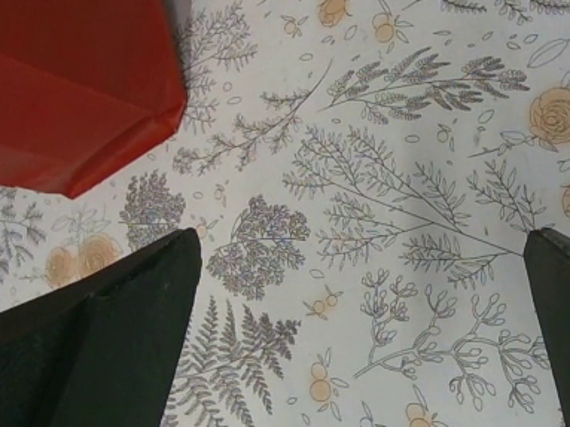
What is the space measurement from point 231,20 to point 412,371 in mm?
237

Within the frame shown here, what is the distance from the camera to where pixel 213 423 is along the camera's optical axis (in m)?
0.356

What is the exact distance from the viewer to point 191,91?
0.385 meters

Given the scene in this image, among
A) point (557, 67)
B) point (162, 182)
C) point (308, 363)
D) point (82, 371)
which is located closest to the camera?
point (82, 371)

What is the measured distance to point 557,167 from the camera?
249mm

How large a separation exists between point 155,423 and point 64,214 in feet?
1.153

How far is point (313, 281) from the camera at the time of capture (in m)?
0.322

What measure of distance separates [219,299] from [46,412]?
27.4 cm

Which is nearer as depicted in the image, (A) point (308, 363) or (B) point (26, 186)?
(A) point (308, 363)

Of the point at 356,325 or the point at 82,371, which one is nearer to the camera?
the point at 82,371

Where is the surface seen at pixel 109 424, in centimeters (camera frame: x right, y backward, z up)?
(-2.9, -10.6, -3.6)

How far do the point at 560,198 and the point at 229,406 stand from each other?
21.9 centimetres

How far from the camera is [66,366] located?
9.1 centimetres

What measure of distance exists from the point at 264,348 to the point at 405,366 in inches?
3.42

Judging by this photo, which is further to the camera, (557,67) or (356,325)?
(356,325)

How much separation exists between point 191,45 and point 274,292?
0.173 m

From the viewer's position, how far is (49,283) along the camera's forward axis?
0.455 m

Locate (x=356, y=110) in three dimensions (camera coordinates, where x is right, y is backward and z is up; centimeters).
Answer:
(3.9, -31.2, 5.6)

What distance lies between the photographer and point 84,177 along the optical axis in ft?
1.377

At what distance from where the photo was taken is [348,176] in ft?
1.025

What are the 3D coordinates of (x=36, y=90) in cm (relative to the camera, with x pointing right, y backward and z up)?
(-12.8, -31.7, 6.5)

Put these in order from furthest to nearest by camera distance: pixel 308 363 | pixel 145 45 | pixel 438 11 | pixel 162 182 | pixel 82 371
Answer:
1. pixel 162 182
2. pixel 145 45
3. pixel 308 363
4. pixel 438 11
5. pixel 82 371

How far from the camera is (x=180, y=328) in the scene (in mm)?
139
